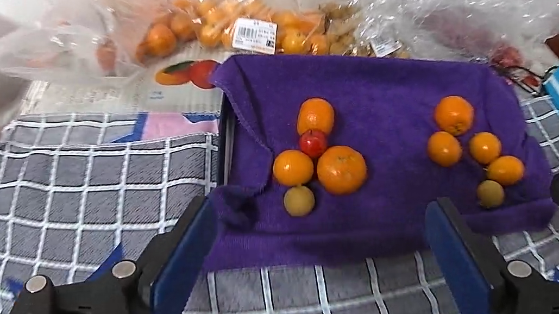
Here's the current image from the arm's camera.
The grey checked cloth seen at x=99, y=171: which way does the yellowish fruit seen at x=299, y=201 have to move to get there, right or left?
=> Left
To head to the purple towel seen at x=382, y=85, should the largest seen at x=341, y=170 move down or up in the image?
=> Up
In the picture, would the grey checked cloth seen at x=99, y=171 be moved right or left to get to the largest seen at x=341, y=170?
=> Right
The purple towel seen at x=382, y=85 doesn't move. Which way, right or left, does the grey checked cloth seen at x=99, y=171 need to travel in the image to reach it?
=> Right
